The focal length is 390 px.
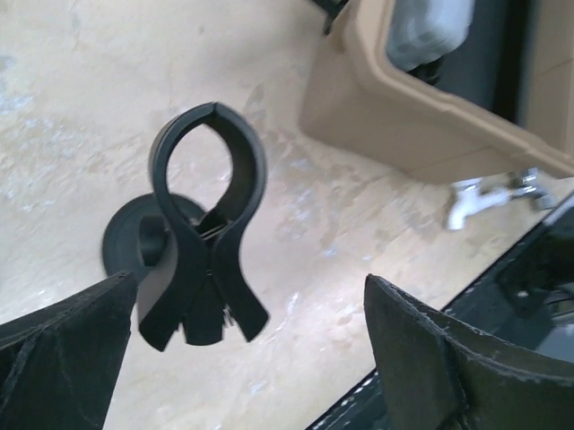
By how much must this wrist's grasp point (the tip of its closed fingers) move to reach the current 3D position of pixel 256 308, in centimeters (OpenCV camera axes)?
(0.1, 1.5, 1.8)

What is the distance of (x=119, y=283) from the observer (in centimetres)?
12.4

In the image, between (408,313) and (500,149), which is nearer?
(408,313)

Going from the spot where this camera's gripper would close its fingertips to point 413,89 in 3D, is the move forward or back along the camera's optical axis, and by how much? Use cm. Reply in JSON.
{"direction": "forward", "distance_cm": 13.0}

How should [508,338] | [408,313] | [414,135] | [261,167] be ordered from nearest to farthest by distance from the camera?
[408,313] → [261,167] → [414,135] → [508,338]

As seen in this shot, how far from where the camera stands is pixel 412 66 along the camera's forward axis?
1.262 ft

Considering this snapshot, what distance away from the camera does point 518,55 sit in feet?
1.347

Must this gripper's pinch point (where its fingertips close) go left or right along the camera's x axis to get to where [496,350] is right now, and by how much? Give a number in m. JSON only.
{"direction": "right", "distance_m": 0.057}

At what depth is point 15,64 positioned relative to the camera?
33.6 cm

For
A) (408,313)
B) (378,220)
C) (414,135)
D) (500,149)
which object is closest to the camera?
(408,313)

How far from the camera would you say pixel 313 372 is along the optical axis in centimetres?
40.7

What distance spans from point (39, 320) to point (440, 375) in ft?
0.309

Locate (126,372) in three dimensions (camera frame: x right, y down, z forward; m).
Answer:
(-0.146, 0.142, 0.339)

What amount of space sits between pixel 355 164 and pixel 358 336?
197 millimetres

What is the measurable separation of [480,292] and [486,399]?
484mm

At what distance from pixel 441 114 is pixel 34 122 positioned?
0.346 metres

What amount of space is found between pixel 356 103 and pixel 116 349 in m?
0.271

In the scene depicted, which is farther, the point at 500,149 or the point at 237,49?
the point at 237,49

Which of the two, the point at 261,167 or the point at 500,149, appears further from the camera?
the point at 500,149

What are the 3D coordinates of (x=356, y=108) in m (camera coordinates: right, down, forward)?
(0.060, -0.092, 0.336)

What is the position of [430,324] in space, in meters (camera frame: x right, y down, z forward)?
(0.035, 0.027, 0.095)

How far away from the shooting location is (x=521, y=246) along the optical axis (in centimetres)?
53.5

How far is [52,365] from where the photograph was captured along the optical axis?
0.085 m

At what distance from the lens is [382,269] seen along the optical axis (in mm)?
454

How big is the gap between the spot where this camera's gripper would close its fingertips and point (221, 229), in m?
0.024

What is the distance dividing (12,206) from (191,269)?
267 mm

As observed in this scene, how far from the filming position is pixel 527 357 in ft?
0.250
